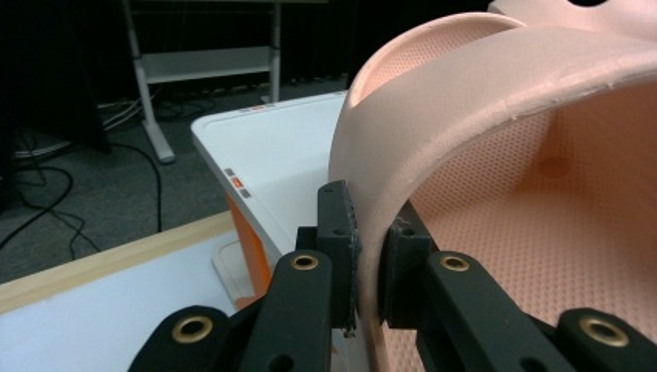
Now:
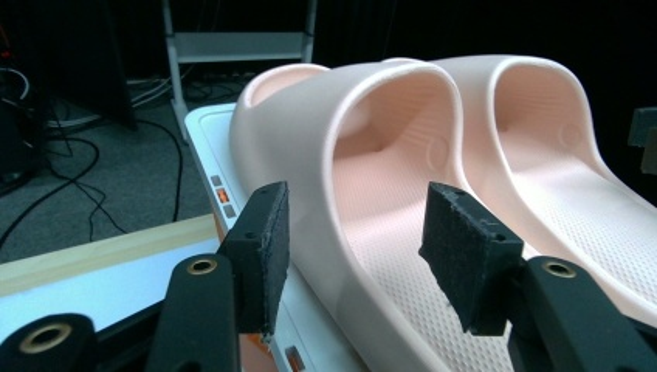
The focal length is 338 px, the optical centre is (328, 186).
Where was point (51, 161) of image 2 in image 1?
[23, 192]
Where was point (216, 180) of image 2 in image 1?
[230, 173]
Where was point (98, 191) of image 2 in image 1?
[76, 217]
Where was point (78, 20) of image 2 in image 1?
[42, 48]
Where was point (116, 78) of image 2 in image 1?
[87, 103]
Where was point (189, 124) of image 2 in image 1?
[197, 132]
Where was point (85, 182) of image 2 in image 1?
[62, 209]
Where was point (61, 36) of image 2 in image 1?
[24, 65]
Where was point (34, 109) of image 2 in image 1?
[0, 140]
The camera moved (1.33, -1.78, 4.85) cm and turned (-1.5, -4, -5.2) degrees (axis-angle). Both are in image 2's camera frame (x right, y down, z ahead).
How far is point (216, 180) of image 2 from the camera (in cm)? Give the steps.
In image 1: (230, 173)
Lens distortion: small
With the camera's turn undone = (230, 173) rotated by (1.5, 4, 5.2) degrees = (257, 157)
Shift in x = 257 − 216 = 41 px
Pixels from centre = 257 − 328 = -71 px
Depth = (focal length × move right − pixels from centre × move ahead) / shift = (338 × 1.33 − (-71) × 4.85) / 41 = (449.54 − (-344.35)) / 41 = 793.89 / 41 = 19.4 cm
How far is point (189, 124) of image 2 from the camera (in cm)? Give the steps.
In image 1: (197, 132)
Lens distortion: small
With the camera's turn undone = (197, 132) rotated by (1.5, 4, 5.2) degrees = (229, 114)
Shift in x = 229 − 189 = 40 px
Pixels from centre = 229 − 328 = -99 px
Depth = (focal length × move right − pixels from centre × move ahead) / shift = (338 × 1.33 − (-99) × 4.85) / 40 = (449.54 − (-480.15)) / 40 = 929.69 / 40 = 23.2 cm
